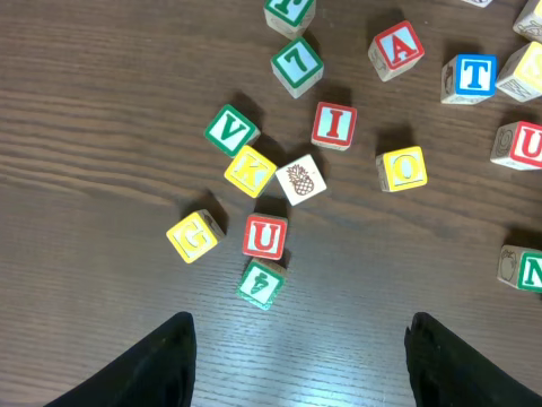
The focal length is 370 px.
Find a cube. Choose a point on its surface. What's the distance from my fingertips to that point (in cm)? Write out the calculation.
Where the fingertips would meet: at (294, 334), depth ≈ 9.5 cm
Cube: at (398, 48), depth ≈ 27.3 cm
Forward = object depth − fingertip depth = 27.3 − 9.5 = 17.8 cm
Right of the fingertips ≈ 7.5 cm
Down from the fingertips ≈ -15.0 cm
Total distance = √(forward² + right² + down²) = √(17.8² + 7.5² + (-15.0)²) = 24.5 cm
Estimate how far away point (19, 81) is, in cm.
30.7
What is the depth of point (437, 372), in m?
0.08
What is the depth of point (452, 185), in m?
0.31
